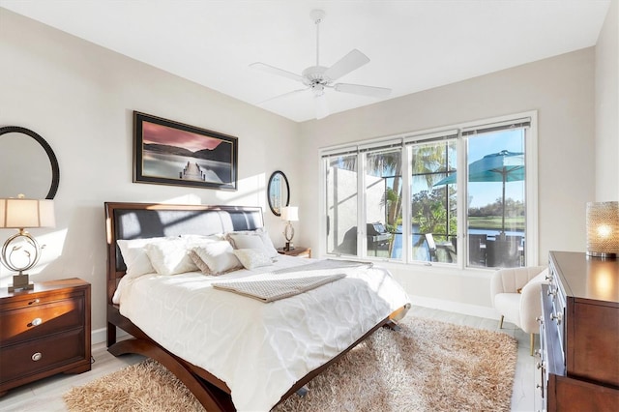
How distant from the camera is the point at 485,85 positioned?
381 centimetres

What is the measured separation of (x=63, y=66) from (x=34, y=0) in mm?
542

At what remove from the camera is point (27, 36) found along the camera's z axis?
271cm

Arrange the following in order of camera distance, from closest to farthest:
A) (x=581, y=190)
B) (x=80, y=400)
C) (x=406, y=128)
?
1. (x=80, y=400)
2. (x=581, y=190)
3. (x=406, y=128)

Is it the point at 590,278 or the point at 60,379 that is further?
the point at 60,379

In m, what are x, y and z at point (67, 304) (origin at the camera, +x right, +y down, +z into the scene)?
(-1.96, 0.79, 2.49)

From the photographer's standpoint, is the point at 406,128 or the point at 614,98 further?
the point at 406,128

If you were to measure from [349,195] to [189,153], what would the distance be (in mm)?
2591

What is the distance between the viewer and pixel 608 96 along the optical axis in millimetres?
2564

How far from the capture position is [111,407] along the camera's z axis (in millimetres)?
2035

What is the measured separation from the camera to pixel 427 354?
276cm

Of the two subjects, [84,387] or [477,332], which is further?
[477,332]

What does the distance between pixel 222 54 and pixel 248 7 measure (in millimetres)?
856

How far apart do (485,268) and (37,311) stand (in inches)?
179

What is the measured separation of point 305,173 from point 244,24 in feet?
10.1

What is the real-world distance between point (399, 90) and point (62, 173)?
159 inches

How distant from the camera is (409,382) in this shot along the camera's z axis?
2.32 metres

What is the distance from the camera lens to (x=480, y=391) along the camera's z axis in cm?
219

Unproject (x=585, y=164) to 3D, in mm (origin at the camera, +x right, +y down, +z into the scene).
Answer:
(2871, -427, 3203)

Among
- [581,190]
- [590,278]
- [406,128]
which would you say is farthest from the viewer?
[406,128]

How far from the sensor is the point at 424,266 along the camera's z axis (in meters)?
4.31

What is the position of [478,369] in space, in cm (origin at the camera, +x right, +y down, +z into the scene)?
(135, 131, 247)

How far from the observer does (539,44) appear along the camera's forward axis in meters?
3.12
